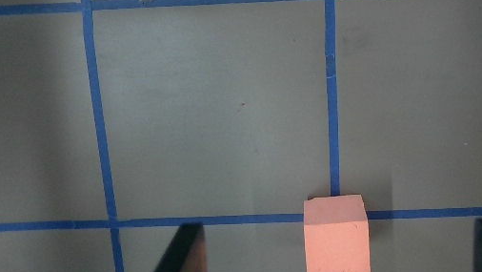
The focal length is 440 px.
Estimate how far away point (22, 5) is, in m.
0.447
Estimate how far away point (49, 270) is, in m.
0.501
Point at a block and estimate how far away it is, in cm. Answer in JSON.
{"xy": [336, 230], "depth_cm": 41.9}
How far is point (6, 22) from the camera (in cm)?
45.0
